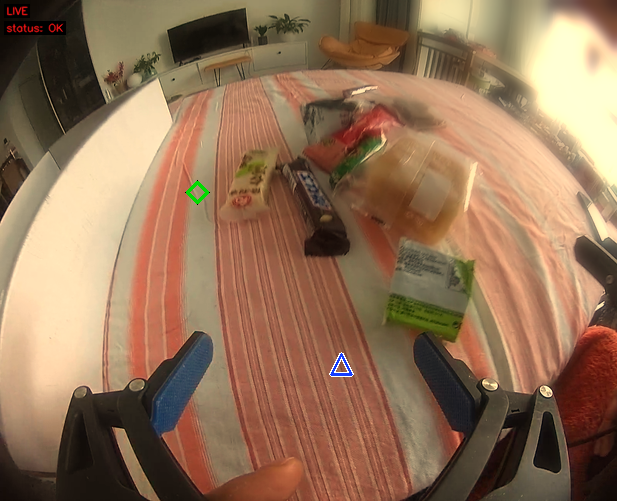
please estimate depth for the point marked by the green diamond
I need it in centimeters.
Its depth is about 21.4 centimetres.
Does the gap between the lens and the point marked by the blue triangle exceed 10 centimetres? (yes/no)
yes
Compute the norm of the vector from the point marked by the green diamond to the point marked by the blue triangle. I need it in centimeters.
Estimated: 20.6 centimetres.
